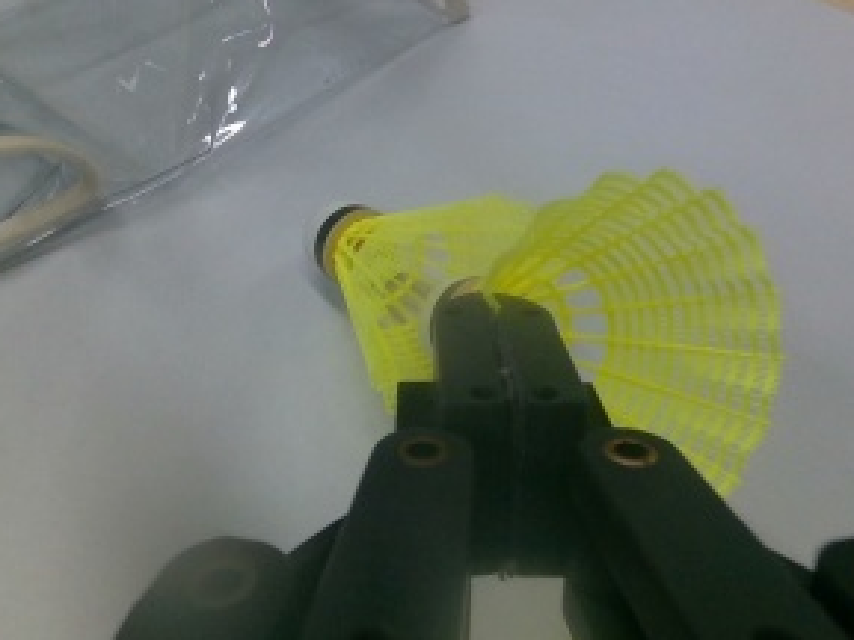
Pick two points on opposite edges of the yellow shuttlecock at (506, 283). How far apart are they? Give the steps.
Actual size ≈ 12.7 cm
Edge pixels: (328, 238), (782, 353)
Size in pixels = √((782 − 328)² + (353 − 238)²) = 468 px
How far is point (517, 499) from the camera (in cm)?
8.1
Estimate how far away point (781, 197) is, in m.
0.22
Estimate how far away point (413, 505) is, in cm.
6.4
